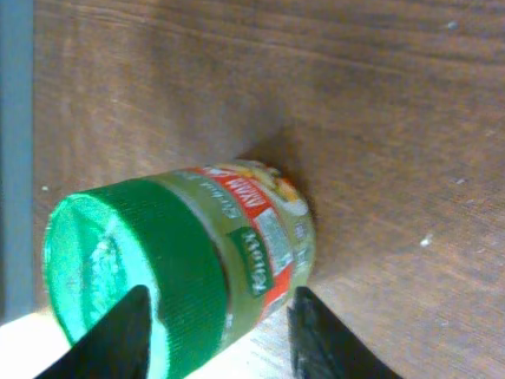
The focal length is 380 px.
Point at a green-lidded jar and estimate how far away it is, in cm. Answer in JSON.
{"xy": [196, 232], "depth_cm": 10.9}
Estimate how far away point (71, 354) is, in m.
0.061
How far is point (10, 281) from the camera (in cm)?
33.0
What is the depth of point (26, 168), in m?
0.315
